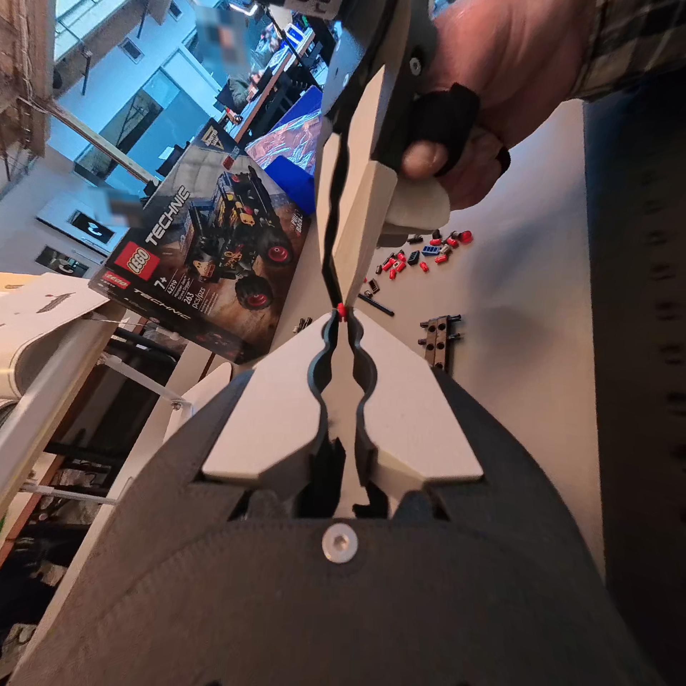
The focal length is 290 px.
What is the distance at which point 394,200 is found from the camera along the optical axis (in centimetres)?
13.9

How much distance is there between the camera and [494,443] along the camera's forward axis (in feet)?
0.231

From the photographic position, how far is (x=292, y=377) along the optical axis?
0.297ft

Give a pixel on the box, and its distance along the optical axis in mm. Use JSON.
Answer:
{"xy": [208, 259], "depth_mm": 341}

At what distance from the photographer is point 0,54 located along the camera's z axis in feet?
12.278

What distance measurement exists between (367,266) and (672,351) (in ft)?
0.449

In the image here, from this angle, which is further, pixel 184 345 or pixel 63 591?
pixel 184 345

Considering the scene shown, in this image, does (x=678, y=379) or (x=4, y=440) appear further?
(x=4, y=440)

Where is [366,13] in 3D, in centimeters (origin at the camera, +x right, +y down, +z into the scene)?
(1.1, -15.3, 13.4)

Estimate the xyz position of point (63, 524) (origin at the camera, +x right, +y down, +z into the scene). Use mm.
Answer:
(-1461, 946, 1502)

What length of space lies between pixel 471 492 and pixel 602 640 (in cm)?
2.5

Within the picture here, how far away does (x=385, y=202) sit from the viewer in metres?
0.130

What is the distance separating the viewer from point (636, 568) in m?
0.106

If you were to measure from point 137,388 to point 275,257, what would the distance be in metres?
1.203

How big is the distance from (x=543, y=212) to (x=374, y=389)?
222 millimetres

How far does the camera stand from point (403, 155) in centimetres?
13.2

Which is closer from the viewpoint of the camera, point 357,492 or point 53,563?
point 357,492

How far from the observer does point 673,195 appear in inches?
5.87
